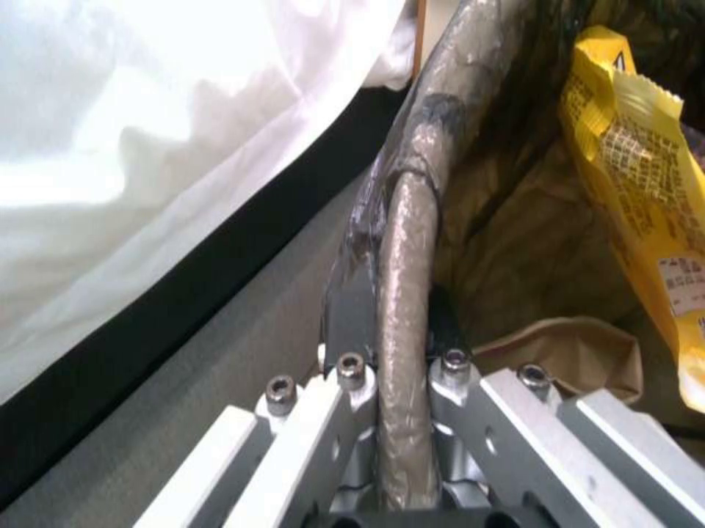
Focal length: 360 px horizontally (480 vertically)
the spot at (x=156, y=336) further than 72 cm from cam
nope

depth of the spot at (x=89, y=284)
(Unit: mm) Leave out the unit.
214

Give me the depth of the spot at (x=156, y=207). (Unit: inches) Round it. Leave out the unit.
9

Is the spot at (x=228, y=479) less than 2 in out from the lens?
nope

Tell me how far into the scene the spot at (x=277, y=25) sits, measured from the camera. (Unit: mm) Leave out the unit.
261

